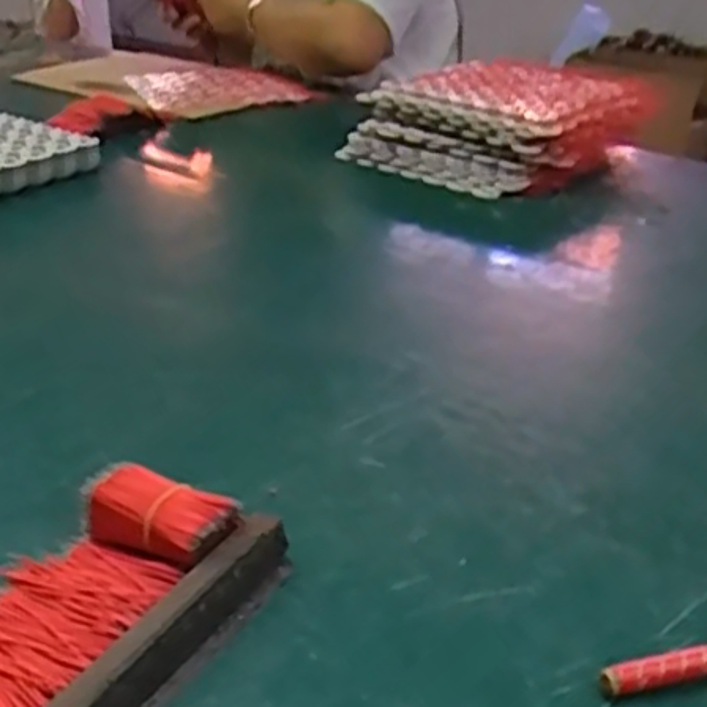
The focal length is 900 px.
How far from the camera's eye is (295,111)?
123.1 centimetres

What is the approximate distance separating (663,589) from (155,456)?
277mm

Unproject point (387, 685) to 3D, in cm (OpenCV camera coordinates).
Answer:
(1.4, 13.3, 35.8)

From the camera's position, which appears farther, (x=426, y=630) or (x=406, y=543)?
(x=406, y=543)

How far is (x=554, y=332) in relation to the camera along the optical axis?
0.644 metres

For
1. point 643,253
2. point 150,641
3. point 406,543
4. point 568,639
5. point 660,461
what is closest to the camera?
point 150,641

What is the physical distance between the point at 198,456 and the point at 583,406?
0.238 meters

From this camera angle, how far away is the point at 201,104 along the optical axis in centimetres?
122.4

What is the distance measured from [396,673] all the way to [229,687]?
0.068 metres

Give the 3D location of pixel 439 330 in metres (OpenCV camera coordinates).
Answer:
(0.062, -0.017, 0.654)

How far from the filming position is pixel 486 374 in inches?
23.17

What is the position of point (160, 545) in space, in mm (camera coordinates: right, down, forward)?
(-88, 87, 406)

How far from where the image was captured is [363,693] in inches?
13.98

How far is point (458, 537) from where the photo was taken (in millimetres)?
445

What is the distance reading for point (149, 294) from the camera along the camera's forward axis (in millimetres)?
714

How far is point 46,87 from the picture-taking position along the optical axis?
4.616 feet

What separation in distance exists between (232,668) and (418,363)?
0.943 ft

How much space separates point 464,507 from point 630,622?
0.339 ft

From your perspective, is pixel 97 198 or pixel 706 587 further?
pixel 97 198

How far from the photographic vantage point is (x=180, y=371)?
0.603m

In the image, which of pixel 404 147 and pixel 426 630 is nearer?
pixel 426 630

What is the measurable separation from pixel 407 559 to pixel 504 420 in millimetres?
142

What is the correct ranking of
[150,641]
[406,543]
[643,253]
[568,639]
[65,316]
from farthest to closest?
[643,253] > [65,316] > [406,543] > [568,639] > [150,641]
